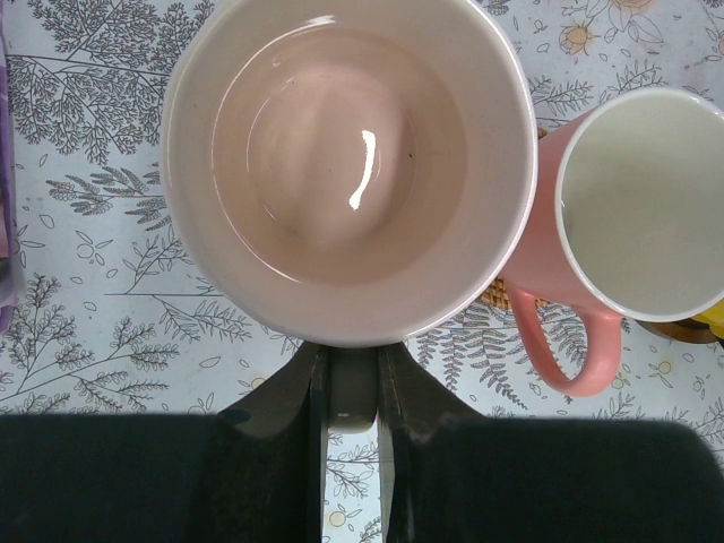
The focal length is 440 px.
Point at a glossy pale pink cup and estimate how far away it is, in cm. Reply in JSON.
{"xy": [622, 238], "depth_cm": 20.0}
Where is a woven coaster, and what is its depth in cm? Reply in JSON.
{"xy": [501, 302], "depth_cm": 25.4}
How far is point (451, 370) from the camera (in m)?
0.26
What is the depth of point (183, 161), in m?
0.10
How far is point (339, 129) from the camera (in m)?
0.13
